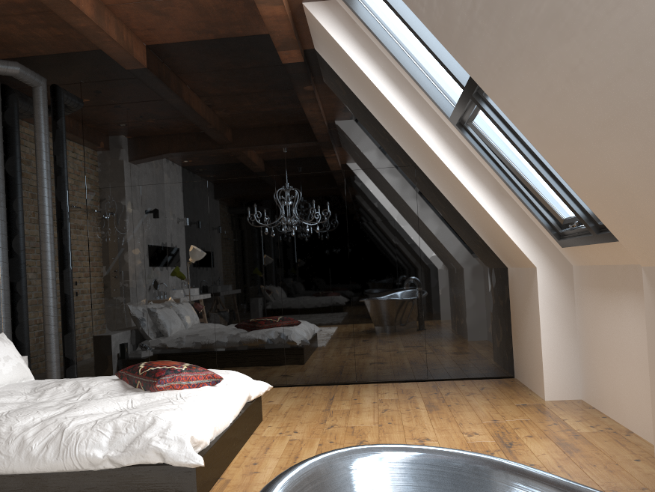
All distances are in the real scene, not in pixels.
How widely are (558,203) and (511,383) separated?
1933 mm

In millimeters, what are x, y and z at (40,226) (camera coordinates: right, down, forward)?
(-2733, -185, 6230)

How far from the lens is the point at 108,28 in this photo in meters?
5.52

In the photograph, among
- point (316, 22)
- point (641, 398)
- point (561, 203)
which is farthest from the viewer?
point (316, 22)

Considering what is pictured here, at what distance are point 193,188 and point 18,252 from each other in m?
1.88

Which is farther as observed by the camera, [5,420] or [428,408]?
[428,408]

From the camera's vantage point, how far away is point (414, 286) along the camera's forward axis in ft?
20.3

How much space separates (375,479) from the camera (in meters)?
1.66

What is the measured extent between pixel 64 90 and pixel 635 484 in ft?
19.3

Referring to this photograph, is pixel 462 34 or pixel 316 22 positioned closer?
pixel 462 34

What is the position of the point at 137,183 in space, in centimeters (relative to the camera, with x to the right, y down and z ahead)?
(-185, -60, 642)

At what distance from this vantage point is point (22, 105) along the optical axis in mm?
6534

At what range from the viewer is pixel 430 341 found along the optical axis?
617 cm

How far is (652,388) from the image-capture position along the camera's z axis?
3.02 metres

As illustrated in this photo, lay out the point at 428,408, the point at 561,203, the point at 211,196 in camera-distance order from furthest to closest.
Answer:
the point at 211,196 → the point at 428,408 → the point at 561,203

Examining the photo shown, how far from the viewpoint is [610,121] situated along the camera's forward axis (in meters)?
2.28

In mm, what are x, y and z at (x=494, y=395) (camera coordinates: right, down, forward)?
(1336, 1191, 5324)

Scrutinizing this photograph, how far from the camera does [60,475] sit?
10.2 feet

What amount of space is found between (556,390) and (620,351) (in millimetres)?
973

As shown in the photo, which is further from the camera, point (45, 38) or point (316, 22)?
point (45, 38)

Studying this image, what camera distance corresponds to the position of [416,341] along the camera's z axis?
618 centimetres

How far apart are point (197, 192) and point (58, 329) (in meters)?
1.92

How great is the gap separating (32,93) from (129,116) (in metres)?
0.93
